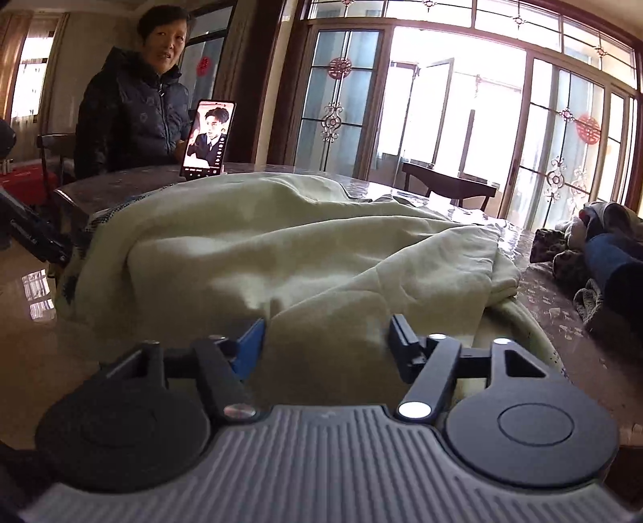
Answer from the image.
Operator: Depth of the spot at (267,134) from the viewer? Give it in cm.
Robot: It's 302.9 centimetres away.
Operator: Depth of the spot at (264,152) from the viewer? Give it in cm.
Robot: It's 306.7 centimetres away.
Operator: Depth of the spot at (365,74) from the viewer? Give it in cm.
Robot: It's 258.5 centimetres away.
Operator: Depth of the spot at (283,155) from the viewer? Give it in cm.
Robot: It's 309.8 centimetres away.
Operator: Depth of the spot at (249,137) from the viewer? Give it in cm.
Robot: It's 293.3 centimetres away.
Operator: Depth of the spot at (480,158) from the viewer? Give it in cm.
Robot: It's 226.0 centimetres away.
